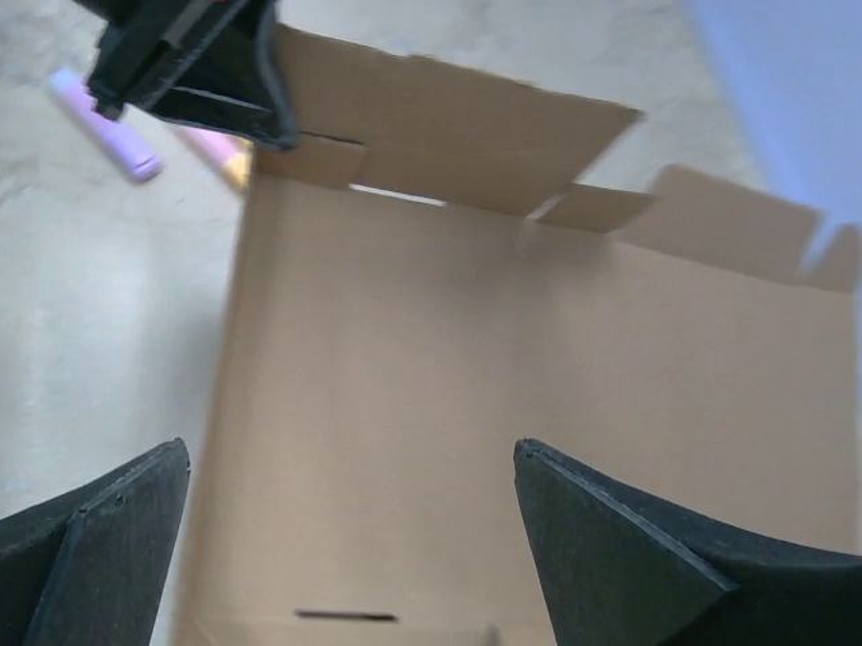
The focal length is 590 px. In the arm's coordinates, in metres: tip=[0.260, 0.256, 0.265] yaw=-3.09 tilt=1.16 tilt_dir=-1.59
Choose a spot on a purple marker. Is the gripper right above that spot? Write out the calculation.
Purple marker: at (124, 147)
Spot straight below the gripper: (297, 495)
Error right in the picture: about -0.139 m
Error up in the picture: about 0.259 m
Picture right, in the arm's axes = (cos(yaw), sin(yaw)) = (cos(-3.09), sin(-3.09)) = (-0.999, -0.052)
Picture up, in the arm's axes = (-sin(yaw), cos(yaw)) = (0.052, -0.999)
Move = error right * picture right + error up * picture up = -0.139 * (-0.999, -0.052) + 0.259 * (0.052, -0.999) = (0.152, -0.252) m
Target = tip + move = (0.260, 0.256) + (0.152, -0.252) = (0.412, 0.004) m
Length of the move = sqrt(0.152^2 + (-0.252)^2) = 0.294 m
Lined up (within 0.02 m)? 0.294 >= 0.02, so no
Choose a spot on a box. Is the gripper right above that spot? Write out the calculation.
Box: at (616, 326)
Spot straight below the gripper: (297, 495)
Error right in the picture: about 0.215 m
Error up in the picture: about 0.114 m
Picture right, in the arm's axes = (cos(yaw), sin(yaw)) = (cos(-3.09), sin(-3.09)) = (-0.999, -0.052)
Picture up, in the arm's axes = (-sin(yaw), cos(yaw)) = (0.052, -0.999)
Move = error right * picture right + error up * picture up = 0.215 * (-0.999, -0.052) + 0.114 * (0.052, -0.999) = (-0.209, -0.125) m
Target = tip + move = (0.260, 0.256) + (-0.209, -0.125) = (0.051, 0.131) m
Length of the move = sqrt((-0.209)^2 + (-0.125)^2) = 0.244 m
Lined up (within 0.02 m)? 0.244 >= 0.02, so no
